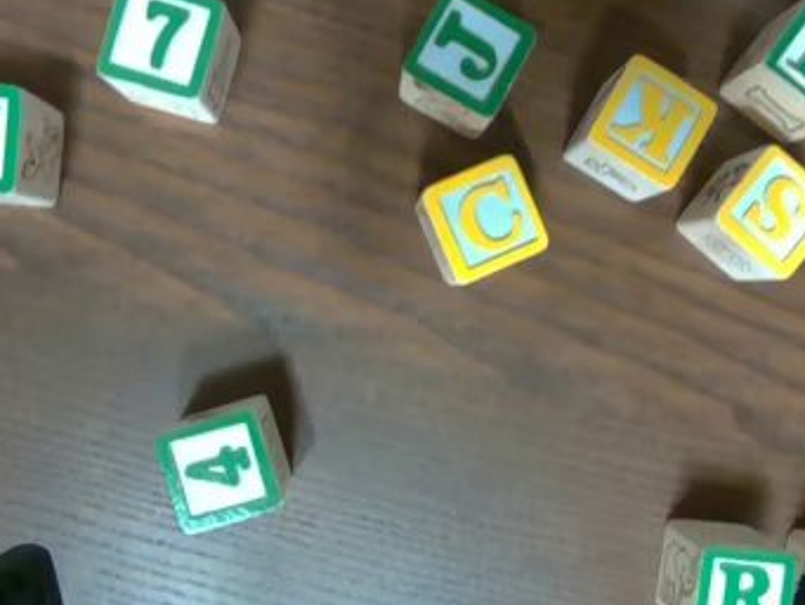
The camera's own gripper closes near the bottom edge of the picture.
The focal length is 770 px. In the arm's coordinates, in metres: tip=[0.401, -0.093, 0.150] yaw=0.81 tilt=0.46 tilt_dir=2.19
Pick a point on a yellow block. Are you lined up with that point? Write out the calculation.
Yellow block: at (482, 223)
Where the gripper would land: (372, 420)
Error right in the image ~ 0.030 m
Error up in the image ~ 0.062 m
Image right, in the arm's axes = (cos(yaw), sin(yaw)) = (cos(0.81), sin(0.81)) = (0.689, 0.724)
Image up, in the arm's axes = (-sin(yaw), cos(yaw)) = (-0.724, 0.689)
Move = error right * image right + error up * image up = 0.030 * (0.689, 0.724) + 0.062 * (-0.724, 0.689) = (-0.024, 0.064) m
New position = tip + move = (0.401, -0.093) + (-0.024, 0.064) = (0.377, -0.029) m
Length of the move = sqrt((-0.024)**2 + 0.064**2) = 0.068 m
Lined up (within 0.02 m)? 0.068 >= 0.02, so no
